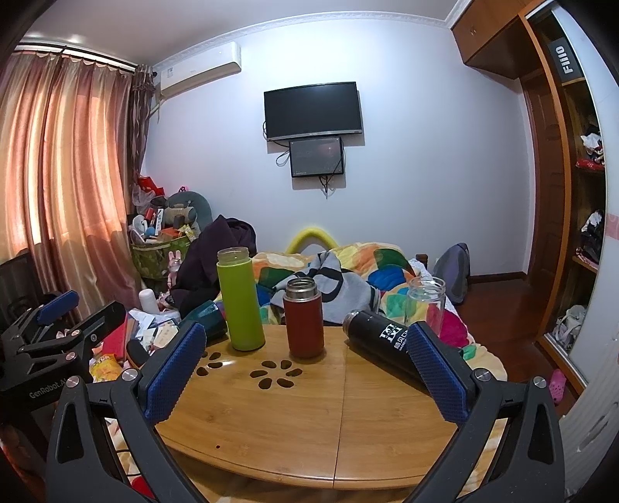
would the green bottle be more than 0.03 m across
yes
Depth estimate for the green bottle, please. (Unit: m) Just the number.
0.37
